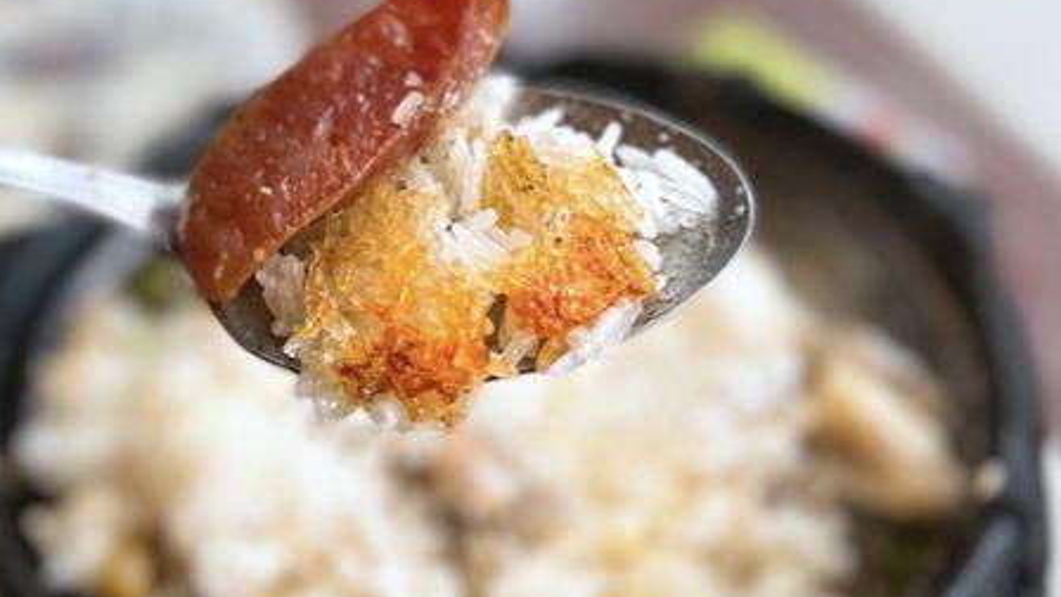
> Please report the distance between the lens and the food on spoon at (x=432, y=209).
28.0 centimeters or so.
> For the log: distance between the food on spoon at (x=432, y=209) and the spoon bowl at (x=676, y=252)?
Close to 3.3 centimeters.
